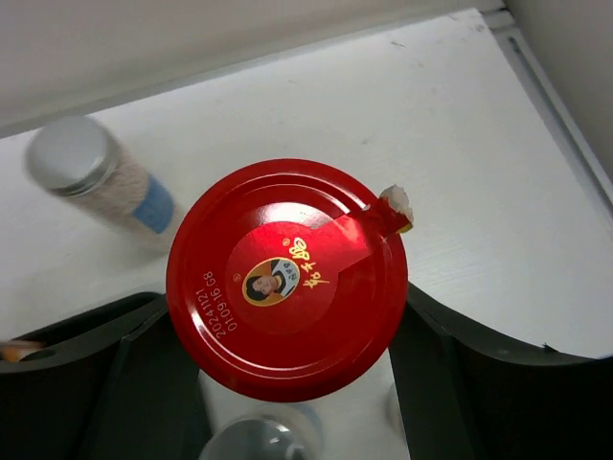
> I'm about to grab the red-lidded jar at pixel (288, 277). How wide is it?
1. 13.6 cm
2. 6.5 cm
2
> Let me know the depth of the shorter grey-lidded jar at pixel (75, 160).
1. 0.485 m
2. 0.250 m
2
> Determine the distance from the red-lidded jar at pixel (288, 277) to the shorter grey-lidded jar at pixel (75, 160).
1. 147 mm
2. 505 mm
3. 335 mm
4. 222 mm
4
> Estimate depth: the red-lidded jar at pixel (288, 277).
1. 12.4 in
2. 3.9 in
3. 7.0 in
2
